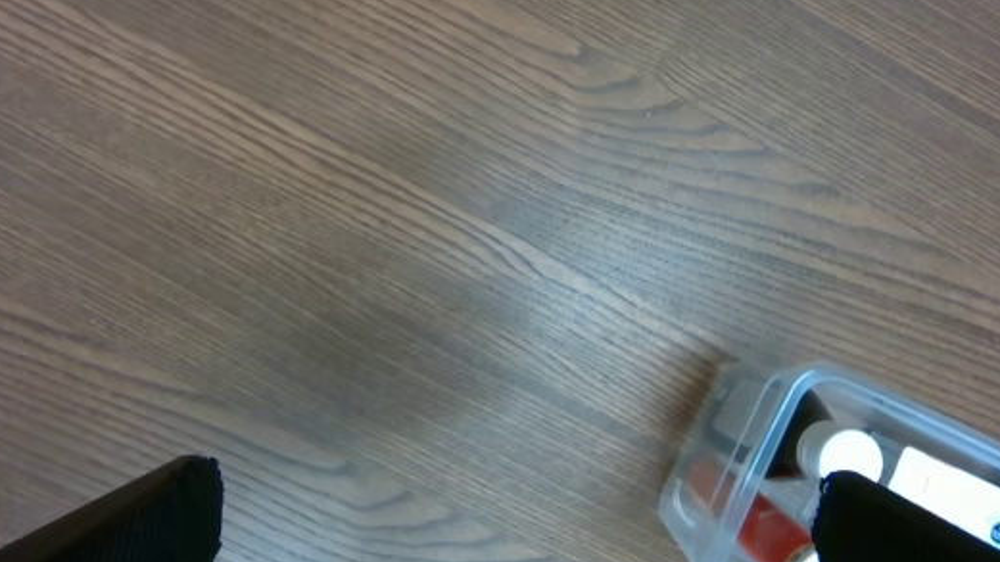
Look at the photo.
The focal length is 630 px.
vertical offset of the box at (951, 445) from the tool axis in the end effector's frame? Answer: Down: 20.4cm.
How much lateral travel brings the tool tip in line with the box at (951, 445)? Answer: Right: 28.1cm.
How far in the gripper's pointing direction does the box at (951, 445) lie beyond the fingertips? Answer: Around 23.9cm.
